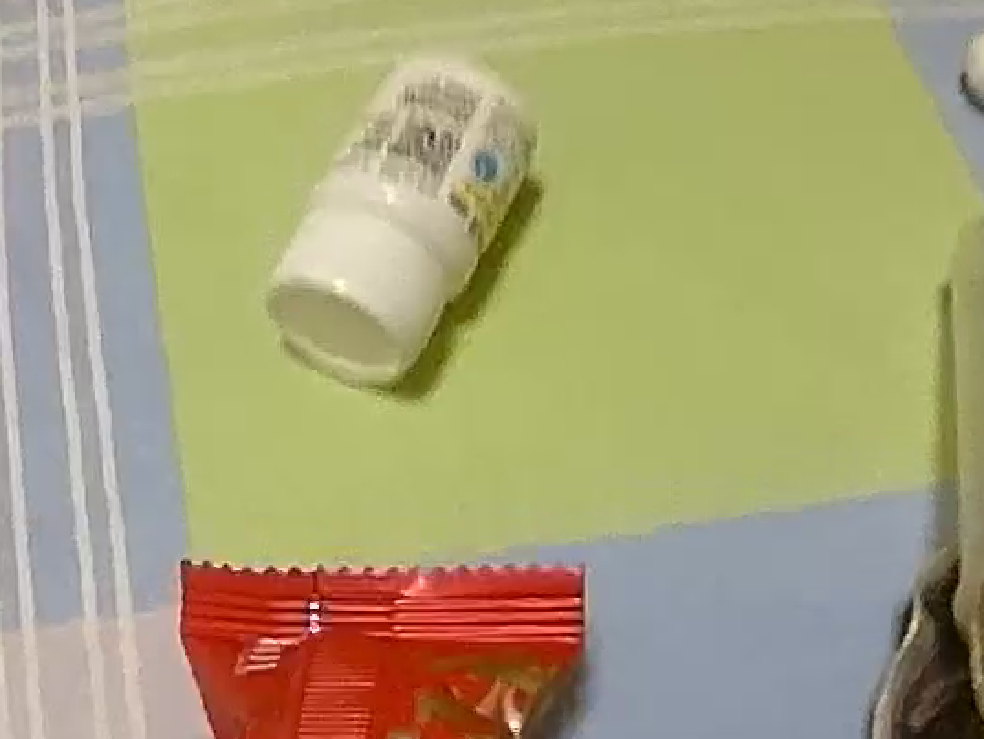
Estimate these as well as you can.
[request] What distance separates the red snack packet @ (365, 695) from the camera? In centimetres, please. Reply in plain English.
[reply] In this image, the depth of the red snack packet @ (365, 695) is roughly 14.8cm.
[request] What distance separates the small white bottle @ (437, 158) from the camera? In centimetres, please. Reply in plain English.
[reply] In this image, the depth of the small white bottle @ (437, 158) is roughly 19.9cm.
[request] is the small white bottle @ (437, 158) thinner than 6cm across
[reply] Yes
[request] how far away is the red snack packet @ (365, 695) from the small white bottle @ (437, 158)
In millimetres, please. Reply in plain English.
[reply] Measured in 3D, the distance from the small white bottle @ (437, 158) to the red snack packet @ (365, 695) is 87mm.
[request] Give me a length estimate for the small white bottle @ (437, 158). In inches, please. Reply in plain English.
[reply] The actual length of the small white bottle @ (437, 158) is close to 2.1in.
